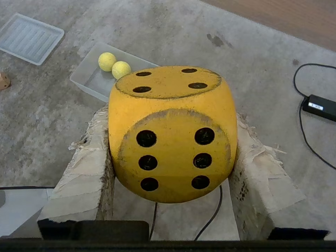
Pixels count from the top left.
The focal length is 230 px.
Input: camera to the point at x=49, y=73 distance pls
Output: 82.5 cm
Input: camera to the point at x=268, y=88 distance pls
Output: 79.7 cm
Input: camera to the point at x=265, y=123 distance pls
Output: 75.2 cm
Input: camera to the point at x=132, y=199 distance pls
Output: 66.5 cm
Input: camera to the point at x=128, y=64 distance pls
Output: 77.6 cm
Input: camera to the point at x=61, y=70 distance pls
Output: 83.0 cm
